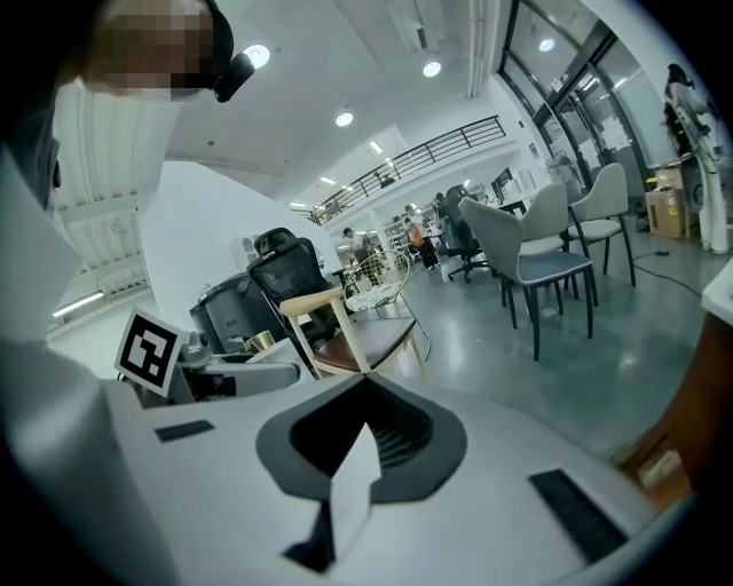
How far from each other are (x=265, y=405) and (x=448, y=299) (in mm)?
1953

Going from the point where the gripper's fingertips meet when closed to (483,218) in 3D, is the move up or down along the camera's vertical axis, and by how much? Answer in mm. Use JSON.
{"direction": "up", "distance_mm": 337}

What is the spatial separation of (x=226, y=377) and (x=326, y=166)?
7584mm

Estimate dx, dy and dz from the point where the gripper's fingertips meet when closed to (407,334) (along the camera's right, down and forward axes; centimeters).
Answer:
(15.9, 12.0, 53.3)

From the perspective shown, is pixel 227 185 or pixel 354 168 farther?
pixel 354 168

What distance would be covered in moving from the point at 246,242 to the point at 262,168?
15.580 feet

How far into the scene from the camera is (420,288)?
8.356 ft

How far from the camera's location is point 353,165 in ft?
19.385

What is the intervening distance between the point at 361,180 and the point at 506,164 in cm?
514.1

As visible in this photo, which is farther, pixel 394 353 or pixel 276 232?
pixel 276 232

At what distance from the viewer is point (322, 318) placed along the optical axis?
1.168 meters

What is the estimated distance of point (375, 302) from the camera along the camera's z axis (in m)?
1.039

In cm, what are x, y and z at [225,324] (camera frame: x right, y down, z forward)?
(-120.0, 29.6, 120.8)

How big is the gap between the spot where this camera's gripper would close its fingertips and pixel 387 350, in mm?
493

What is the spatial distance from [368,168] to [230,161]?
4975 mm

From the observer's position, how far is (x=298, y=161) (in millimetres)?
5266

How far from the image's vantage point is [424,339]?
1.285 metres

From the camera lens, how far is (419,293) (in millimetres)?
2373

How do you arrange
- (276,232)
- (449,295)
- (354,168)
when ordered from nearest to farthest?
1. (276,232)
2. (449,295)
3. (354,168)

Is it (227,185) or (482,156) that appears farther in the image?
(482,156)

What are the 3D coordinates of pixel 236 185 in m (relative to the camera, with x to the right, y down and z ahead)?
(-2.527, -2.007, 2.578)

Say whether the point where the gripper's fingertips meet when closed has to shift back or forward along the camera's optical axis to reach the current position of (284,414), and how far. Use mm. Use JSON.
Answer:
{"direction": "back", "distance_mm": 47}

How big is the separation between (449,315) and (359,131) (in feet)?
21.483

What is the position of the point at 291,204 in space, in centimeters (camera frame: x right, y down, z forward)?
(-319.6, -360.7, 654.4)

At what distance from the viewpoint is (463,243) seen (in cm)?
188.0

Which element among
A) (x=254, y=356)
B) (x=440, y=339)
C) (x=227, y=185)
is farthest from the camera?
(x=227, y=185)

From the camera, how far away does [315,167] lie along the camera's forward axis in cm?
572.2
